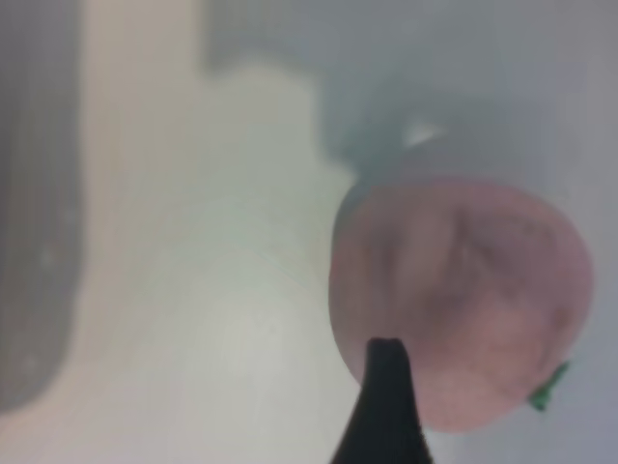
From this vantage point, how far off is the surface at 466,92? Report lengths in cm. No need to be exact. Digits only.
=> 20
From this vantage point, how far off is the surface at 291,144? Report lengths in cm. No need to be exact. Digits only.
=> 20
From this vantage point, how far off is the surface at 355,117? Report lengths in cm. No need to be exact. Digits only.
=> 20
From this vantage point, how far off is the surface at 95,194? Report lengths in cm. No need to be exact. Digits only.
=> 20
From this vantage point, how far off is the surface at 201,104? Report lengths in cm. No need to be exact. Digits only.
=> 20
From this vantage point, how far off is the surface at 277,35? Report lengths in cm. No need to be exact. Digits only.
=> 19
